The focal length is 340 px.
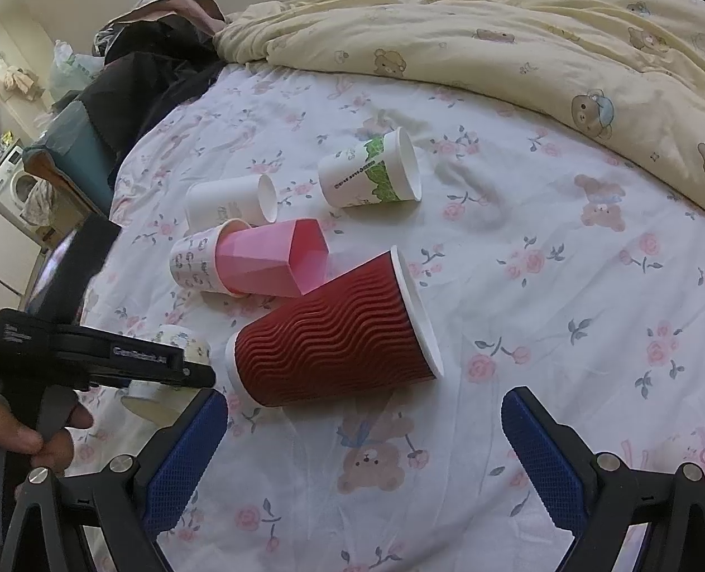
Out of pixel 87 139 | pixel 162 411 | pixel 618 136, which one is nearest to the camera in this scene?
pixel 162 411

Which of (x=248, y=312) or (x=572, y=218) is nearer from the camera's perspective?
(x=572, y=218)

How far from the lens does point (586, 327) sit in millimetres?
199

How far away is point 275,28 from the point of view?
1.913 feet

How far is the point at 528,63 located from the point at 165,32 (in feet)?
3.650

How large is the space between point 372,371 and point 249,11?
3.833 feet

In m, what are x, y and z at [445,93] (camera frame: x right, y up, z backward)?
(0.118, 0.250, -0.382)

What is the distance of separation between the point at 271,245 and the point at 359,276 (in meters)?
0.094

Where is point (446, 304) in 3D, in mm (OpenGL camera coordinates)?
(72, -14, -254)

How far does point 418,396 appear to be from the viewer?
0.222 meters

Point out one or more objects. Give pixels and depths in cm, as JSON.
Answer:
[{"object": "red ripple cup", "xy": [334, 337], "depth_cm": 18.8}]

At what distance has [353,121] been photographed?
423 mm

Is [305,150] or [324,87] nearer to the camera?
[305,150]

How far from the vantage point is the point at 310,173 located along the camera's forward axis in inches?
15.43

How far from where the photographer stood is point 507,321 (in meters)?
0.228

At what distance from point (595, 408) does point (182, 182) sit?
1.798 ft

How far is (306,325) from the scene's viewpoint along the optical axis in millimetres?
197

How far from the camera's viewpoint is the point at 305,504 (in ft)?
0.656
